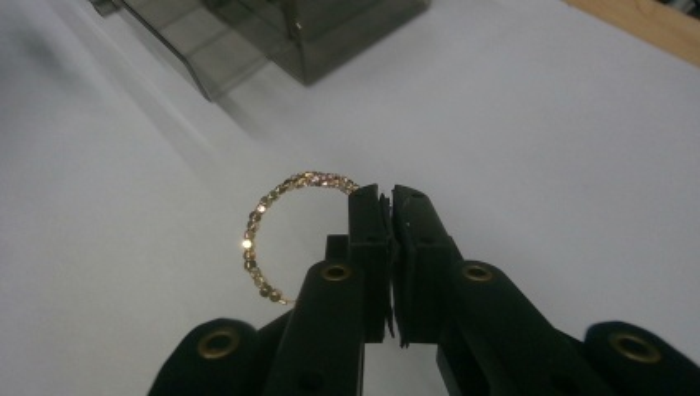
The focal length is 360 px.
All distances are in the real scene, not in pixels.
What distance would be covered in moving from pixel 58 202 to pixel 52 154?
3.9 cm

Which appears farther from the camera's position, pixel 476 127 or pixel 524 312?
pixel 476 127

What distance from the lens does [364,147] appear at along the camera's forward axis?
230 mm

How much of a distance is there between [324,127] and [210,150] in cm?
7.4

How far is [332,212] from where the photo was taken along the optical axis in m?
0.207

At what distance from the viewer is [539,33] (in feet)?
0.935

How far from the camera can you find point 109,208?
0.208 metres

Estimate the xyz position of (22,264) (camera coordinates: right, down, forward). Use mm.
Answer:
(-176, 36, 192)

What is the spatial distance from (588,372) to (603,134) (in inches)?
9.41

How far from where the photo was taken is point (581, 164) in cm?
22.4

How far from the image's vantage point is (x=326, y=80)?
0.848 ft

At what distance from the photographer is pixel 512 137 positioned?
0.234 m

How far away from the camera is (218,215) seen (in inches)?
8.12

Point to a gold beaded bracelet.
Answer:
(261, 223)

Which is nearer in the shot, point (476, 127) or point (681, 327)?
point (681, 327)

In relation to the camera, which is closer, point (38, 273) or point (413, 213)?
point (413, 213)

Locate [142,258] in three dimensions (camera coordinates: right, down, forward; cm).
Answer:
(-11.2, 3.3, 19.4)

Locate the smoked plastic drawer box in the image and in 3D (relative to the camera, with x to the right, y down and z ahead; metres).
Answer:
(329, 33), at (-0.013, -0.107, 0.234)

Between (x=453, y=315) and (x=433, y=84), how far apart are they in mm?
216
